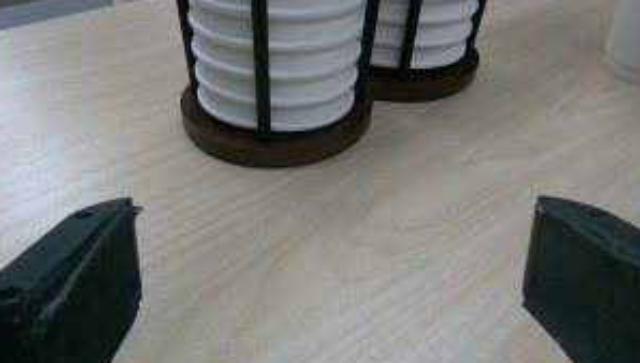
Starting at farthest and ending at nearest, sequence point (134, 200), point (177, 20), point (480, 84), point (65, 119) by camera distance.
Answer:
point (177, 20), point (480, 84), point (65, 119), point (134, 200)

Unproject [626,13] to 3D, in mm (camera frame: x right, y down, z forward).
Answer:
(195, -107, 306)

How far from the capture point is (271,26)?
194 millimetres

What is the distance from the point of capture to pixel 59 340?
0.210ft

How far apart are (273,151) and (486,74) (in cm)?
17.4

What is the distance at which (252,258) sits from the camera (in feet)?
0.591

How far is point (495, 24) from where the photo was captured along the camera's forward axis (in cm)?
38.6

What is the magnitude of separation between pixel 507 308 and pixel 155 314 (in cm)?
12.5

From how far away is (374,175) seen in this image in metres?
0.226

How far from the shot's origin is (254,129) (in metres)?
0.230

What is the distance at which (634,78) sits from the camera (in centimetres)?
31.5

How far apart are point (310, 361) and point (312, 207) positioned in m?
0.073

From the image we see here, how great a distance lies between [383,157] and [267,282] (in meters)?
0.096

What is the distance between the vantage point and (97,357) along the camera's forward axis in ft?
0.250

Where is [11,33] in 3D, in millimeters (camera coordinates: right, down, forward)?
(-227, -109, 331)

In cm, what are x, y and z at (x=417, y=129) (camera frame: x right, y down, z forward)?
(5.3, -2.8, 25.8)

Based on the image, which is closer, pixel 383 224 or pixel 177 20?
pixel 383 224

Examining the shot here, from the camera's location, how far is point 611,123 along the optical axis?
27.5 centimetres

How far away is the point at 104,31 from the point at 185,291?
258 mm

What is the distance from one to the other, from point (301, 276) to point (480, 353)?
66 millimetres

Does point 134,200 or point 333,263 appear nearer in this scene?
point 333,263

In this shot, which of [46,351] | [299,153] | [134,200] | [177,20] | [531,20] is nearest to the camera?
[46,351]

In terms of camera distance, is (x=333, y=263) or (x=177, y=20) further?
(x=177, y=20)
